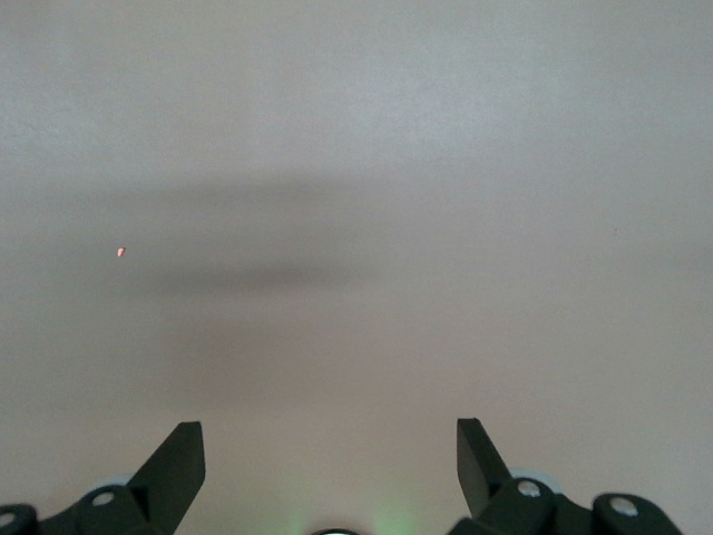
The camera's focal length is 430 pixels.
From the viewpoint of this photo, point x=410, y=30 is 19 inches away.
Point x=64, y=451 sits 26 inches from the camera.
The depth of point x=137, y=363 is 24 inches.
The depth at point x=608, y=21 is 19 inches.
The depth at point x=139, y=347 is 24 inches.
